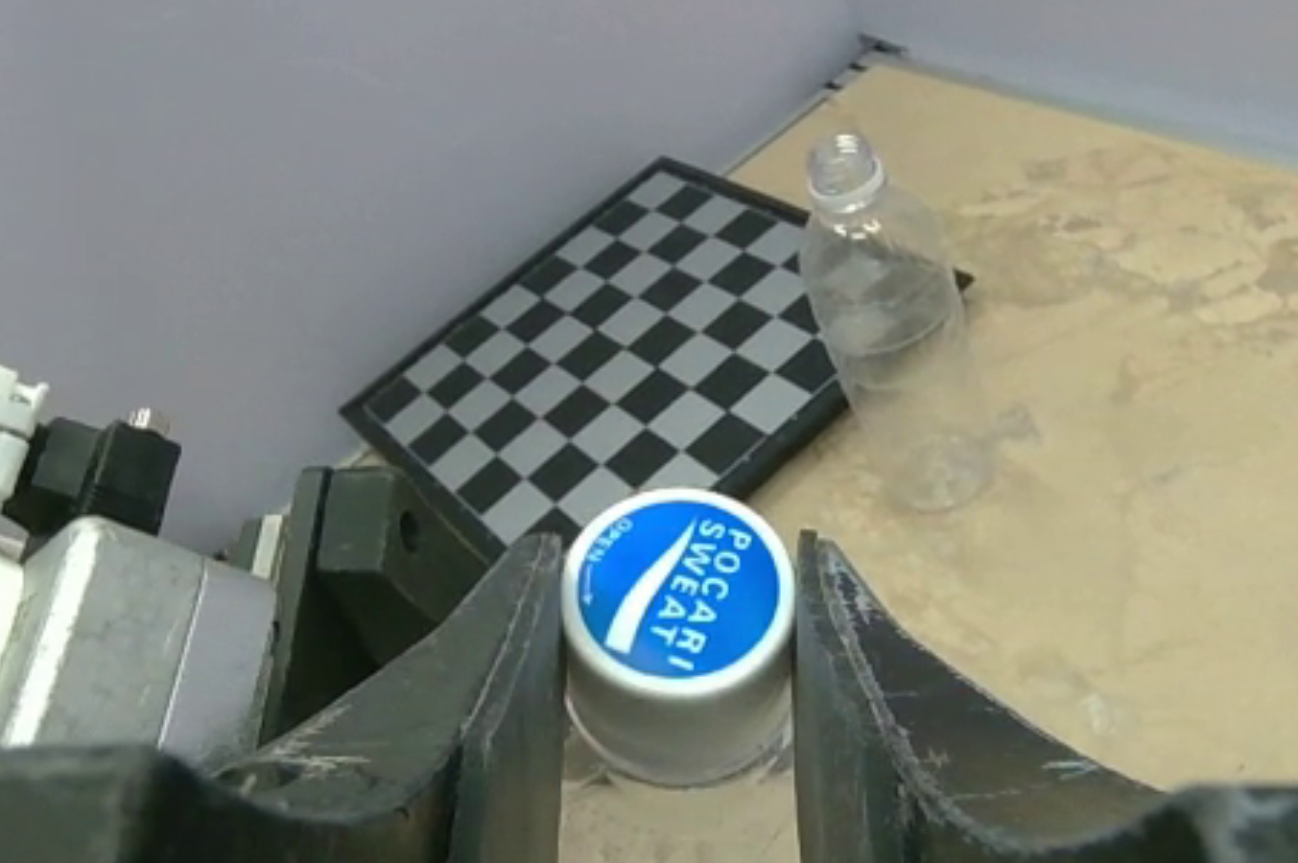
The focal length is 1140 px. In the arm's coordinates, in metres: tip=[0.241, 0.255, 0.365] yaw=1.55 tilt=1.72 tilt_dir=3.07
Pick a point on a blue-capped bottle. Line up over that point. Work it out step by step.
Blue-capped bottle: at (666, 657)
Going straight down, the gripper lands at: (682, 564)
Gap right in the picture ~ 0.001 m
Gap up in the picture ~ -0.021 m
Picture right, in the arm's axes = (cos(yaw), sin(yaw)) = (cos(1.55), sin(1.55)) = (0.021, 1.000)
Picture up, in the arm's axes = (-sin(yaw), cos(yaw)) = (-1.000, 0.021)
Move = gap right * picture right + gap up * picture up = 0.001 * (0.021, 1.000) + (-0.021) * (-1.000, 0.021) = (0.021, 0.001) m
Target = tip + move = (0.241, 0.255) + (0.021, 0.001) = (0.262, 0.256) m
Distance to move = sqrt(0.021**2 + 0.001**2) = 0.021 m
Lined up before moving (within 0.02 m)? 0.021 >= 0.02, so no
